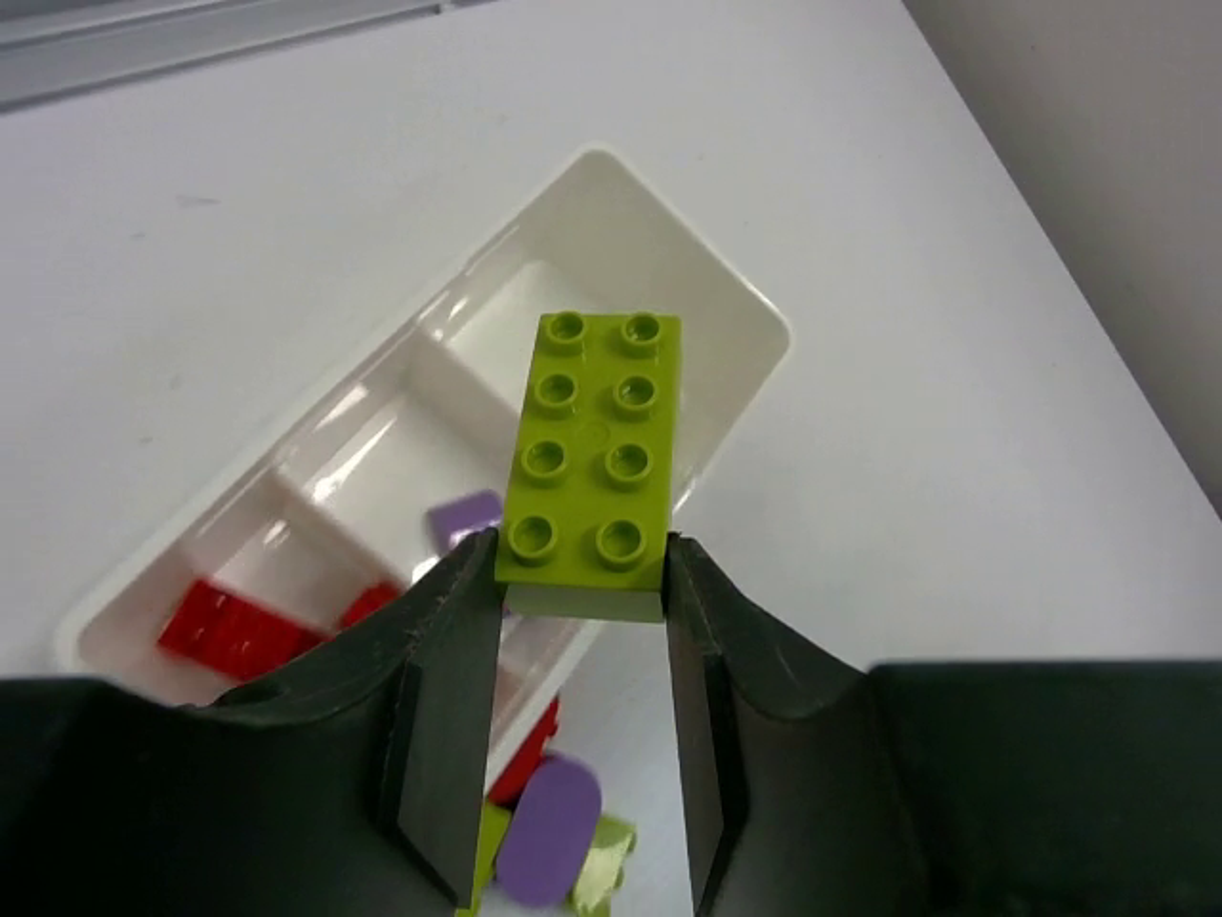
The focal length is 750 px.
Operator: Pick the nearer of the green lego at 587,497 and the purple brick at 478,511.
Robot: The green lego.
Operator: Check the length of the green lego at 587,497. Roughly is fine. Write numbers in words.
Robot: Six centimetres.
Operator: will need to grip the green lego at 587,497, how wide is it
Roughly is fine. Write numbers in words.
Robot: Three centimetres.
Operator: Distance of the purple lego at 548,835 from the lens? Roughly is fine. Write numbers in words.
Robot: Thirty-three centimetres.
